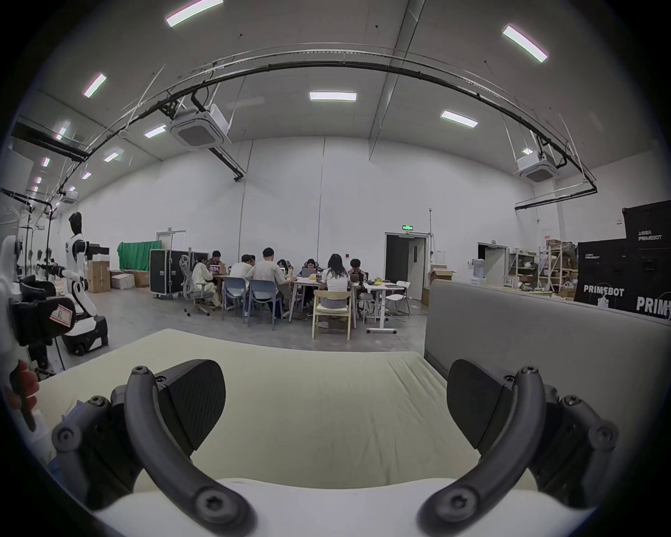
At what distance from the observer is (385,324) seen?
11.892 feet

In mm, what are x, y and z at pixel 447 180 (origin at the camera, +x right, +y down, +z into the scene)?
(4049, -3196, 6029)

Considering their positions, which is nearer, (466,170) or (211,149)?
(211,149)

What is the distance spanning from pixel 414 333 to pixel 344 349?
1382 mm

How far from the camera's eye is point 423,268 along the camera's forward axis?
20.519 ft

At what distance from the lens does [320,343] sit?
2.589 meters

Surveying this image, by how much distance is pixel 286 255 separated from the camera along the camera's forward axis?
5944 millimetres

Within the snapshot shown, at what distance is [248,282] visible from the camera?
128.07 inches

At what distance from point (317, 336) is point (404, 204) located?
507.0 centimetres

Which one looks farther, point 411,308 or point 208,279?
point 411,308

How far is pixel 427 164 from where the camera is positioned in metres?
5.997

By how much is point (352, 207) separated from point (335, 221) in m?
0.699

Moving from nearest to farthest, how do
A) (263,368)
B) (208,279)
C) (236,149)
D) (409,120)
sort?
(263,368) → (208,279) → (409,120) → (236,149)

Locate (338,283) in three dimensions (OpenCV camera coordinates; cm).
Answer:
(4.1, 20.9, 281.9)

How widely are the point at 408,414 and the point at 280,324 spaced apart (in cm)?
301.6

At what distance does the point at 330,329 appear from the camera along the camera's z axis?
10.648 feet

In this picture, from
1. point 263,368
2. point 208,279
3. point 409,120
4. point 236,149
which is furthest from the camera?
point 236,149

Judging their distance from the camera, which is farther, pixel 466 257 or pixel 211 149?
pixel 466 257

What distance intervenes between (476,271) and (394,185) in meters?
3.735

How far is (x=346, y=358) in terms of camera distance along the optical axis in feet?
3.796

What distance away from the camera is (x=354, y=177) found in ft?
19.550

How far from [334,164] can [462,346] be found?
6.425 meters

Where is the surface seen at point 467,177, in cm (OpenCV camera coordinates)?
(507.7, -350.1, 604.4)
